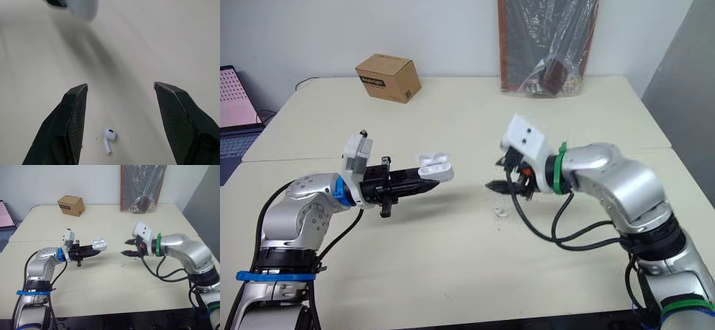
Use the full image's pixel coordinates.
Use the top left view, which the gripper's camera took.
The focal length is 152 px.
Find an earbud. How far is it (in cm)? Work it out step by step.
Pixel: (109, 136)
Endpoints: (105, 149), (111, 129)
Size in the image = √((111 − 105)² + (149 − 129)²) = 21 px
Actual size ≈ 2.4 cm
Distance = focal length × actual size / size in the image = 152 × 2.4 / 21 = 17.4 cm
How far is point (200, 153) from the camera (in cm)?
6.1
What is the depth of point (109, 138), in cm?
18.5
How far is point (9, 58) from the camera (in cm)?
26.4
